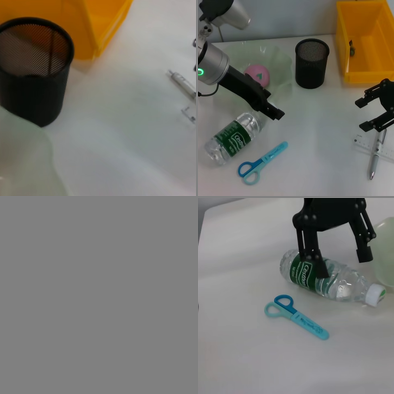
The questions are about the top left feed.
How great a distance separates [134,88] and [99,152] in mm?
117

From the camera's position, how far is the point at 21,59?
30.2 centimetres

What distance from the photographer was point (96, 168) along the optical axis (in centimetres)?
29.7

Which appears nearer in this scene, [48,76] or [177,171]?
[48,76]

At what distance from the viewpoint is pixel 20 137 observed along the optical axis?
0.836 ft

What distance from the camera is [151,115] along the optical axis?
0.356 metres

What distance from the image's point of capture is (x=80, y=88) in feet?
1.165

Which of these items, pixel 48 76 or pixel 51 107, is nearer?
pixel 48 76

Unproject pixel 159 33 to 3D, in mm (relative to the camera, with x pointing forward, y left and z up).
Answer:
(456, -111, 117)

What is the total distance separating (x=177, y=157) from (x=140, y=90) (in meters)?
0.108

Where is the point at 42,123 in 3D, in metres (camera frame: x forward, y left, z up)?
(0.304, 0.068, -0.031)

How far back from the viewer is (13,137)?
25.6 cm

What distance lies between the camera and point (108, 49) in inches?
16.05

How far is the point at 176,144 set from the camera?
33.8 centimetres

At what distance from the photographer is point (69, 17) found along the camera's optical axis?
1.001ft

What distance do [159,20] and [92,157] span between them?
304mm

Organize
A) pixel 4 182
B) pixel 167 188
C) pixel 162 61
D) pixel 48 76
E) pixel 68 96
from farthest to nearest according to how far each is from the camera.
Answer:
pixel 162 61 → pixel 68 96 → pixel 167 188 → pixel 4 182 → pixel 48 76

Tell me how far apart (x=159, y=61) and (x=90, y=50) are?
143 millimetres

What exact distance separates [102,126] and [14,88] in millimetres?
132

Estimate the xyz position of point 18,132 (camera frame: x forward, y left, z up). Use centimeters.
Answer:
(25.4, 8.1, -3.5)

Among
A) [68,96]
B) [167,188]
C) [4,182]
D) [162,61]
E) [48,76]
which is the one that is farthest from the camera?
[162,61]

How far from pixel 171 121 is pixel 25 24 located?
0.232 m

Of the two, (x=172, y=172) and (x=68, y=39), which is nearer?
(x=68, y=39)
